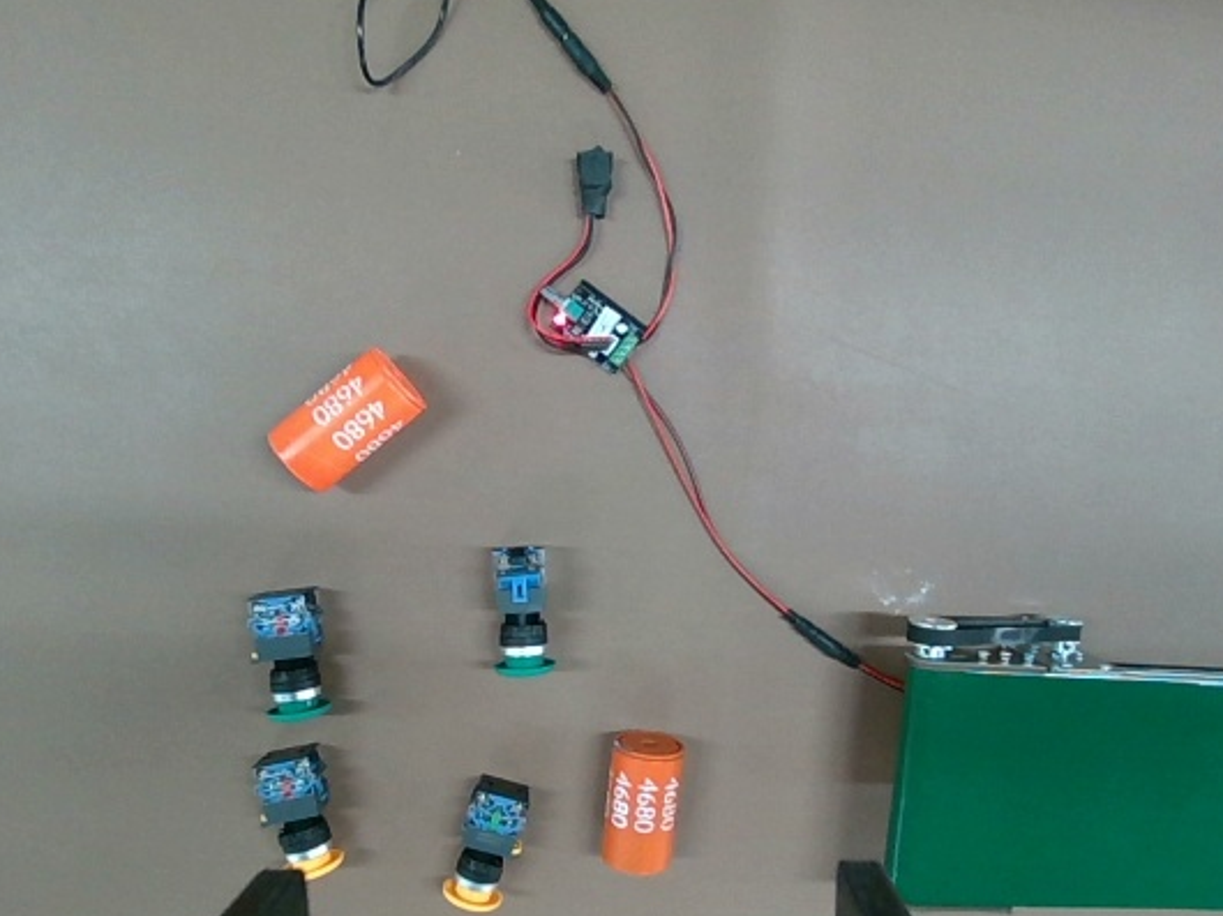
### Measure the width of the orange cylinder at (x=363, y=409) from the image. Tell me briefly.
The true width of the orange cylinder at (x=363, y=409) is 4 centimeters.

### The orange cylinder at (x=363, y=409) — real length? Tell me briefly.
The span of the orange cylinder at (x=363, y=409) along its longest direction is 8 centimeters.

